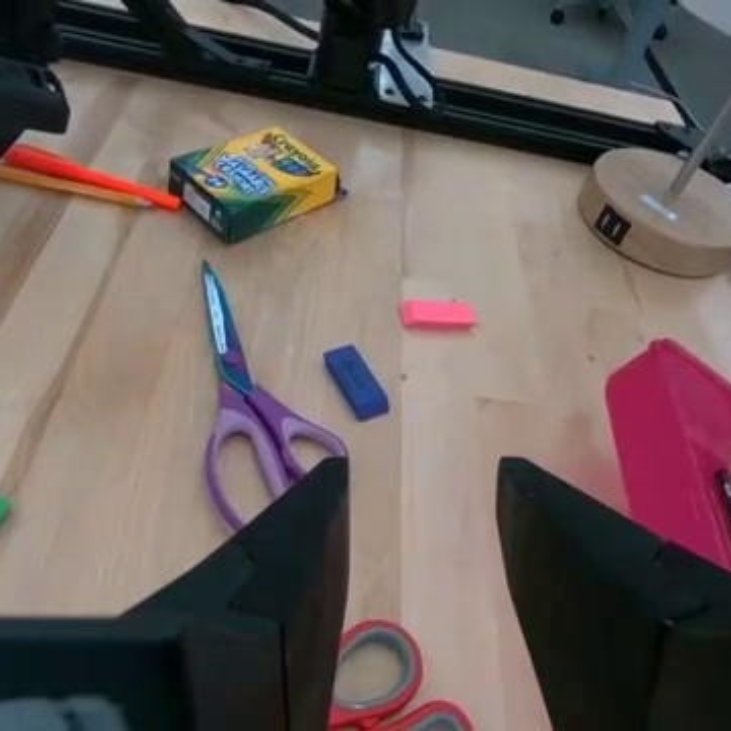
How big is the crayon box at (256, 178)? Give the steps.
True span ≈ 10.5 cm
Edge pixels: (186, 208), (314, 154)
Apparent span = sqrt((314 - 186)^2 + (208 - 154)^2) = 139 px
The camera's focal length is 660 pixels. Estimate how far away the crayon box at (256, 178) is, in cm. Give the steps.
Depth = focal length * true span / apparent span = 660 * 10.5 / 139 = 49.9 cm
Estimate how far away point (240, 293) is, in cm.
42.2
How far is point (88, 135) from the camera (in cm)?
50.2
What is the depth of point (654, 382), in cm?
32.4
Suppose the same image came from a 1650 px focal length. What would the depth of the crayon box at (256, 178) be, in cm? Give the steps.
Depth = focal length * true span / apparent span = 1650 * 10.5 / 139 = 124.6 cm
